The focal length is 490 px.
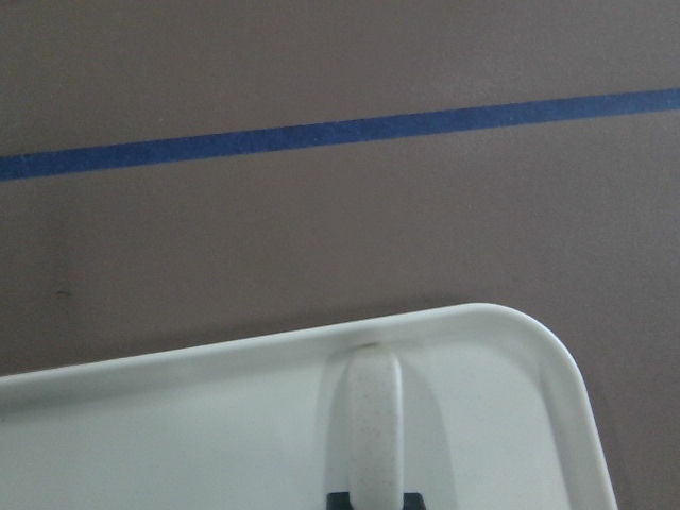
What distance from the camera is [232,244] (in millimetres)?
185

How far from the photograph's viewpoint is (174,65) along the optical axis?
0.666 ft

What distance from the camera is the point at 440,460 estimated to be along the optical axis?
0.170 metres

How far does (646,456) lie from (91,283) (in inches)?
8.24

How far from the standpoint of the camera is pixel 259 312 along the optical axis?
179 mm

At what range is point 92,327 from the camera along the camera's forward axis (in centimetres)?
17.4

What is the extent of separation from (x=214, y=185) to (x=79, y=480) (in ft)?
0.364

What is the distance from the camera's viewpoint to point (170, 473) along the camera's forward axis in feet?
0.530

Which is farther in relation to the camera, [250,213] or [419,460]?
[250,213]

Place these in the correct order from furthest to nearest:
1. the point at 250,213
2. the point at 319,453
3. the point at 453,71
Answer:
1. the point at 453,71
2. the point at 250,213
3. the point at 319,453

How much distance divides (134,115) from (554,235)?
6.82 inches

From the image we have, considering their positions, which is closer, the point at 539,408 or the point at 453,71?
the point at 539,408

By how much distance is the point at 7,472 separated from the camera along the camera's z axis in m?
0.158

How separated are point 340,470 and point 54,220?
13.7 cm

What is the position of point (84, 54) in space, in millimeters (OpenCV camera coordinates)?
(-105, -83, 201)

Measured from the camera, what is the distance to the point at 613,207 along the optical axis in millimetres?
202

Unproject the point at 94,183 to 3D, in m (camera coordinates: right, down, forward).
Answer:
(-0.094, -0.028, 0.188)

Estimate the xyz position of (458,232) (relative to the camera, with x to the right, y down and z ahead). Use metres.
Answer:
(0.046, -0.010, 0.194)

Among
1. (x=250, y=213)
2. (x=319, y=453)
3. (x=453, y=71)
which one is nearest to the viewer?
(x=319, y=453)

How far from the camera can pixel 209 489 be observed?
0.528ft

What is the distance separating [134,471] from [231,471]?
31 mm

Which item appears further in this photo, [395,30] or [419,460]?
[395,30]
